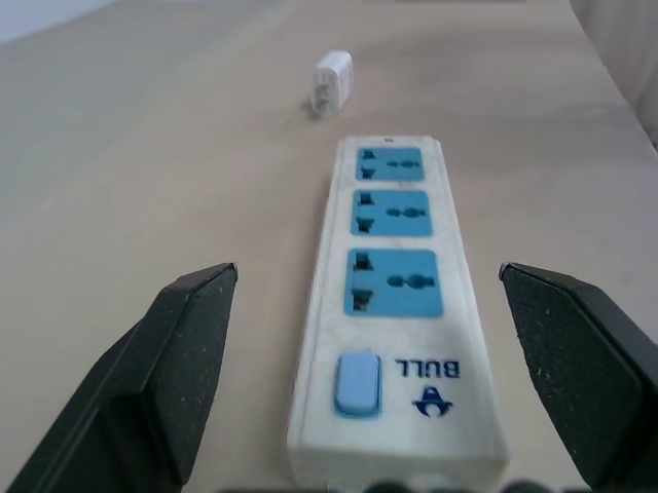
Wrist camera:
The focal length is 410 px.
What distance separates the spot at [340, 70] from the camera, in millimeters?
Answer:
around 301 mm
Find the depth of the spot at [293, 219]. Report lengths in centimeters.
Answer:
around 22.1 cm
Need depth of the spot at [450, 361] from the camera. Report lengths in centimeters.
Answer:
around 11.0 cm
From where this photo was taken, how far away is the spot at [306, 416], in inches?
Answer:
around 4.0 in
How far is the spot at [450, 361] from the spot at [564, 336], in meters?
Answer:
around 0.039 m
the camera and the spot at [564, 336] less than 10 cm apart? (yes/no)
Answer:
yes
